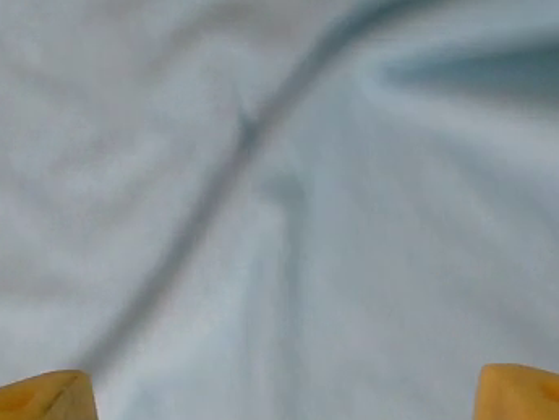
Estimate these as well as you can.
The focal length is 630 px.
Operator: How much distance lies between point (242, 344) and point (465, 407), point to point?
Options: 160 mm | 34 mm | 74 mm
Robot: 74 mm
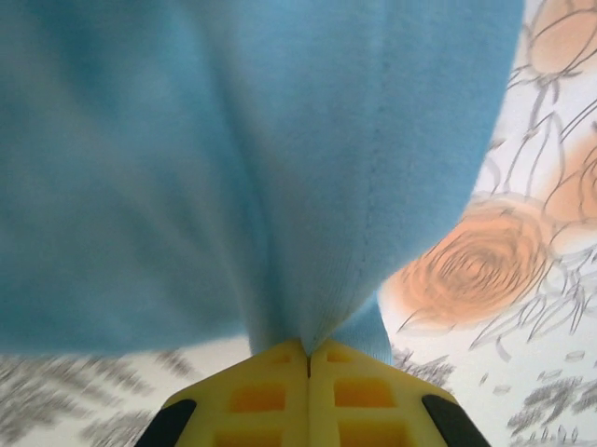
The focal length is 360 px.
Operator: How much distance lies between point (85, 430) and point (113, 291), point to point?
Options: 71 mm | 148 mm
Robot: 71 mm
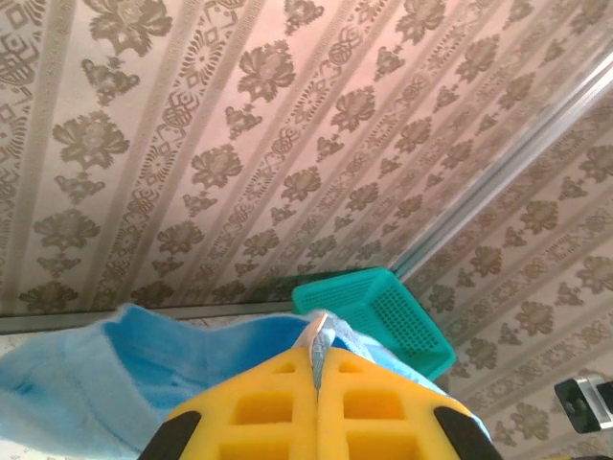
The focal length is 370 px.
Operator: How much distance lies between point (284, 258) and point (548, 320), point to point?
Options: 287 mm | 94 mm | 503 mm | 164 mm
Robot: 503 mm
